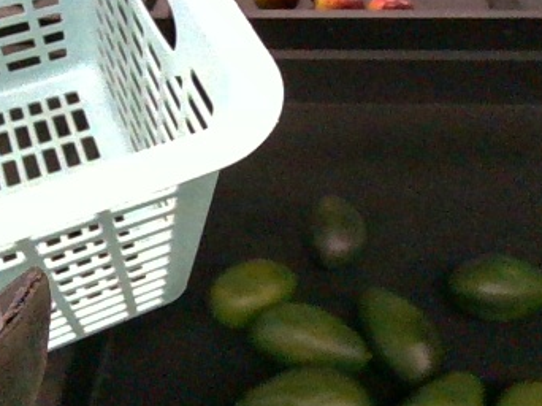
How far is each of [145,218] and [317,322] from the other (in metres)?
0.284

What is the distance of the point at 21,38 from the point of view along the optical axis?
0.429 metres

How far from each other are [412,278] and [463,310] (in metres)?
0.054

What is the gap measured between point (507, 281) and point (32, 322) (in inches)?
19.79

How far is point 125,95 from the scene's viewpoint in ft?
1.303

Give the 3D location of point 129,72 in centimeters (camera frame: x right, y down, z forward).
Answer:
(-8.6, -8.0, 37.7)

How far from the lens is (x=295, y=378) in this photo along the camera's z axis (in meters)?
0.457

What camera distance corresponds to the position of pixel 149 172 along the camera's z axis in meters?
0.200

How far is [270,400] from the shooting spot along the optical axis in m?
0.444

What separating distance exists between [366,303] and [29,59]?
0.328 m

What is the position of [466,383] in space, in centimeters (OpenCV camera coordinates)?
(14.0, 12.8, 46.3)

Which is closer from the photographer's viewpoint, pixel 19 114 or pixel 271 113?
pixel 271 113

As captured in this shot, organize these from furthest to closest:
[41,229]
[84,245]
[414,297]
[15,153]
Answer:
1. [414,297]
2. [15,153]
3. [84,245]
4. [41,229]

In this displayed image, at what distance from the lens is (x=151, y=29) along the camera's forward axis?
31.1 cm

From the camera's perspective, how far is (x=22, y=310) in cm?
8.9

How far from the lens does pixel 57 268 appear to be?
256 millimetres

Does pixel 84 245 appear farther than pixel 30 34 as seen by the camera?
No

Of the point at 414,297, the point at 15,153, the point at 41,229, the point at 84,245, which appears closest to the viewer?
the point at 41,229

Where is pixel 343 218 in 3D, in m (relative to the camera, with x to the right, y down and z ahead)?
(0.067, 0.013, 0.591)

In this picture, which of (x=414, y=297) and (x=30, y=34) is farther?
(x=414, y=297)

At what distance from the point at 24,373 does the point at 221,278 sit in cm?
42.6

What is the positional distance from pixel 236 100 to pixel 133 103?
18.4 centimetres

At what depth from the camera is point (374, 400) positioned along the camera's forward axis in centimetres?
48.9
